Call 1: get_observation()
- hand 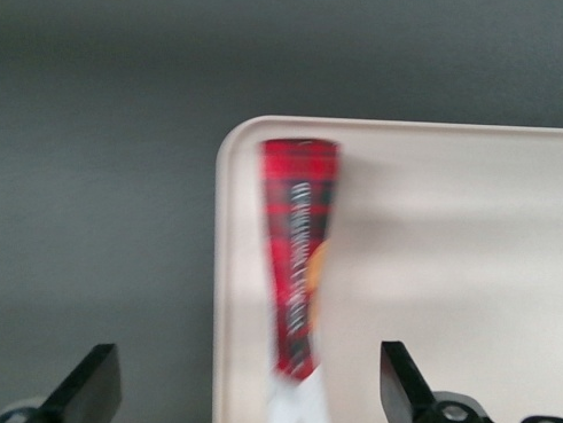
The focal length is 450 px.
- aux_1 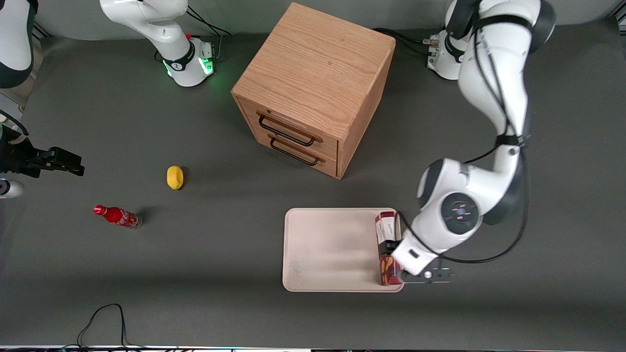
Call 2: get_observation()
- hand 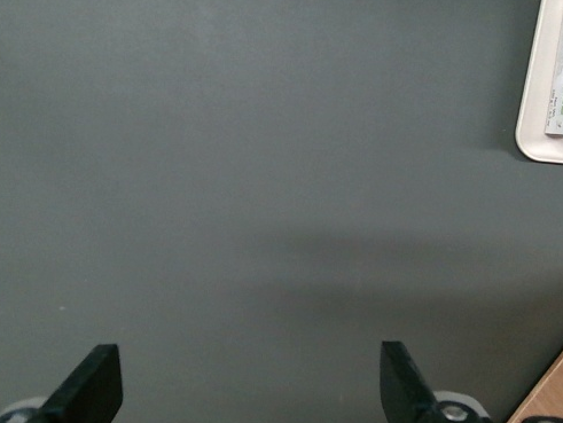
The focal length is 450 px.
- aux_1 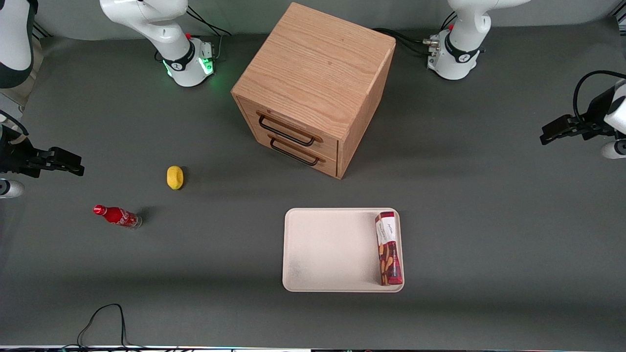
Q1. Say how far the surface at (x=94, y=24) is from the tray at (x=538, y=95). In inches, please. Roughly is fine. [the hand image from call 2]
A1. 21 inches

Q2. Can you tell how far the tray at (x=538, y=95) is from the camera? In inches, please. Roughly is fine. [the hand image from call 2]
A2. 21 inches

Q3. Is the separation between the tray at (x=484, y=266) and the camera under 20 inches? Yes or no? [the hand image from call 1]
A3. yes

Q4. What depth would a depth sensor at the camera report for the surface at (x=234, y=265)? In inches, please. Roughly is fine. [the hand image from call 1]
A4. 13 inches

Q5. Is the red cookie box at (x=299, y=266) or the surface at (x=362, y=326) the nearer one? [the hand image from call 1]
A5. the red cookie box at (x=299, y=266)

